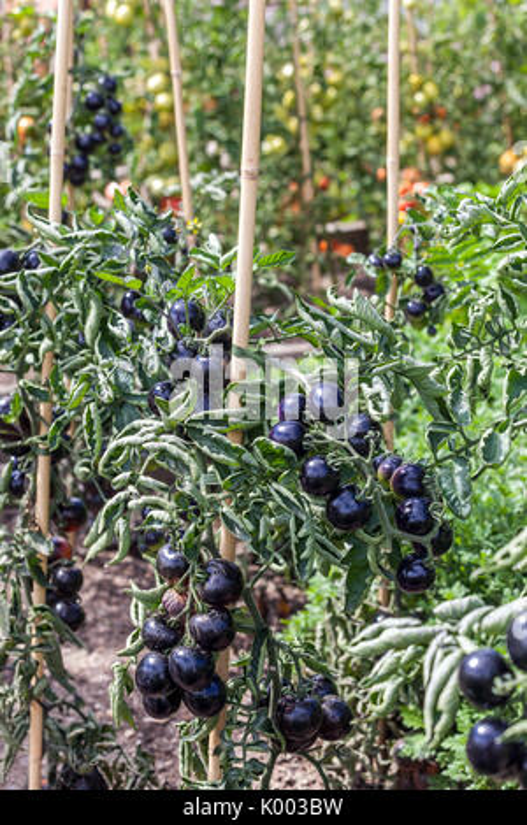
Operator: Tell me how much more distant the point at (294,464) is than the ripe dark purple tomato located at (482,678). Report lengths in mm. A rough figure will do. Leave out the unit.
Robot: 218
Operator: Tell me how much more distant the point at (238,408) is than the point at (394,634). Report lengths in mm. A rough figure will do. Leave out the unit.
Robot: 214
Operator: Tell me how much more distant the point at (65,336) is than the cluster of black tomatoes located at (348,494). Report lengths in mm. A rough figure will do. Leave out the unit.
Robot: 221
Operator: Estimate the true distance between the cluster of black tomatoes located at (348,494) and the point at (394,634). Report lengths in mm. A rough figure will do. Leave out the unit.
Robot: 199
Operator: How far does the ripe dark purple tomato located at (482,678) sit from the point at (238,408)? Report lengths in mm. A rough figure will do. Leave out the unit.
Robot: 364
